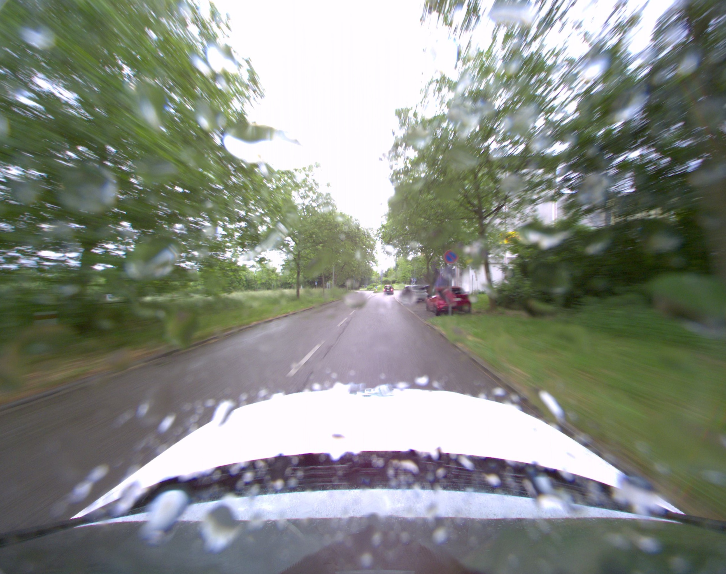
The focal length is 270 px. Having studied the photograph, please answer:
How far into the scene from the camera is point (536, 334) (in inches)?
254

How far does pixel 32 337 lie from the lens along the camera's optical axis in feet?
20.1

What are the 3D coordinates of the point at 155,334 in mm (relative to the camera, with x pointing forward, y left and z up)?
(7445, 5818, -1337)

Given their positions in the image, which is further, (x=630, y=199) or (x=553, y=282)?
(x=553, y=282)

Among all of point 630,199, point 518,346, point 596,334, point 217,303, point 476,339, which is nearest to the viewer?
point 518,346

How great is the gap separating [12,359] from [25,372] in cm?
101

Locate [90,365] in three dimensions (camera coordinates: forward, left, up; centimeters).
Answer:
(512, 524, -149)

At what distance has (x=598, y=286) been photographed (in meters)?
12.3

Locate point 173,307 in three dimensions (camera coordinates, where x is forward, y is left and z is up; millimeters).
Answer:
(11195, 8036, -917)

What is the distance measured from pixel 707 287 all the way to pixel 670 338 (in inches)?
170

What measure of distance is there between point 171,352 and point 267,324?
5.51m

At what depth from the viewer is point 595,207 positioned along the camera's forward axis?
1165cm

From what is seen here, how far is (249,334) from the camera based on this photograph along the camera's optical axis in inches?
355

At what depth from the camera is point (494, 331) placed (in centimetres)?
743

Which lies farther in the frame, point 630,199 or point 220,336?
point 630,199

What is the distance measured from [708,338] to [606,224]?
966cm

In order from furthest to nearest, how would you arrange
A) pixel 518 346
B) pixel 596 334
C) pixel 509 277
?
pixel 509 277 → pixel 596 334 → pixel 518 346

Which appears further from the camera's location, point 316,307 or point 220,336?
point 316,307

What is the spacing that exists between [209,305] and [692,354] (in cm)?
1651

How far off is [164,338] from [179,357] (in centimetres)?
131

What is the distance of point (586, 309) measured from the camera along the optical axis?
28.8 ft

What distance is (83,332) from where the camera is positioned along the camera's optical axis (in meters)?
7.38

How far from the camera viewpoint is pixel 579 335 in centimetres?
621
